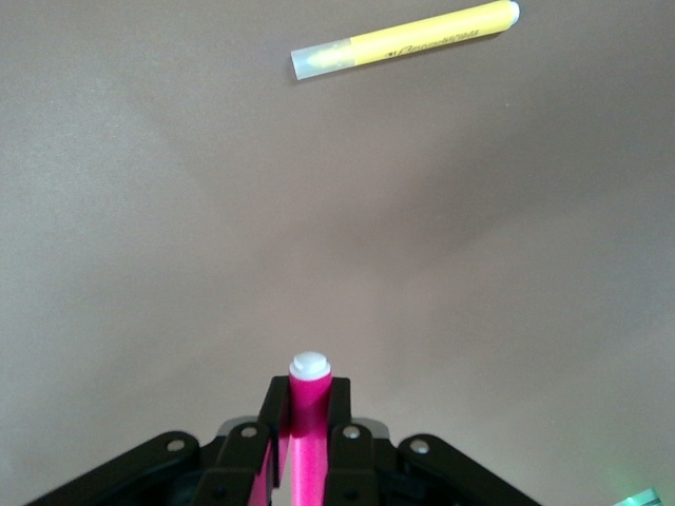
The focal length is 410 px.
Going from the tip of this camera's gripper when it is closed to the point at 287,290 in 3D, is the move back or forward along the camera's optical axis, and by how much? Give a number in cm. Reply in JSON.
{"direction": "forward", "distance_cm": 13.2}

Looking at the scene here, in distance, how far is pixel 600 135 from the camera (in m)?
0.271

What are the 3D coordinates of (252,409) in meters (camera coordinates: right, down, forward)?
(-0.072, 0.127, 0.334)

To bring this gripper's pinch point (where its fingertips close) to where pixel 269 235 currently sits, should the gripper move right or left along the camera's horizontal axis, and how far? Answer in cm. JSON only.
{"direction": "left", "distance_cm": 3.7}

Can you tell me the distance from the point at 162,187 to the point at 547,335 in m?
0.311

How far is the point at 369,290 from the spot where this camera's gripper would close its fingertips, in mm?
145

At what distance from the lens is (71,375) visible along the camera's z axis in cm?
30.8

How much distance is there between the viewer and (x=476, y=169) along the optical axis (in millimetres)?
273

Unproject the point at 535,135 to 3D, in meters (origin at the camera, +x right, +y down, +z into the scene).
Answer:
(0.129, -0.079, 0.268)

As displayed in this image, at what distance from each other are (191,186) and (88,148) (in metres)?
0.064

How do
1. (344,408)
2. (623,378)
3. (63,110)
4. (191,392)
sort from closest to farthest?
(344,408)
(63,110)
(191,392)
(623,378)

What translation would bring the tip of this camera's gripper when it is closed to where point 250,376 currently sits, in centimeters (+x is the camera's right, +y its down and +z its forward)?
(-6.0, 3.7, 15.8)

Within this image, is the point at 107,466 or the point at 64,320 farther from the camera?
the point at 64,320

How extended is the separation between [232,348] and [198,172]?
134 millimetres

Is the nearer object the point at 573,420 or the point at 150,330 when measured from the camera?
the point at 150,330

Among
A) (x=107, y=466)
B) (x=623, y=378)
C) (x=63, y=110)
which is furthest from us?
(x=623, y=378)

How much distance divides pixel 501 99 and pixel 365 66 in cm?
8.9

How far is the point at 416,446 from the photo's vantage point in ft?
0.360

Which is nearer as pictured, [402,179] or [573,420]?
[402,179]

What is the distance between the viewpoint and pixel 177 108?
0.801ft

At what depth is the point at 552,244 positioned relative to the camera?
0.982 ft

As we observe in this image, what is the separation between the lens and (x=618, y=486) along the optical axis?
0.410 m

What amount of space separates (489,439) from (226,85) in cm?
36.1

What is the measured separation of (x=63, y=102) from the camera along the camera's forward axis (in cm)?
23.8

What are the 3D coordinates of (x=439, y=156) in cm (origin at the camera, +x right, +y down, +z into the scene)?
(6.5, -6.5, 26.8)

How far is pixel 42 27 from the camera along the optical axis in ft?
0.733

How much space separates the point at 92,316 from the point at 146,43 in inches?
7.42
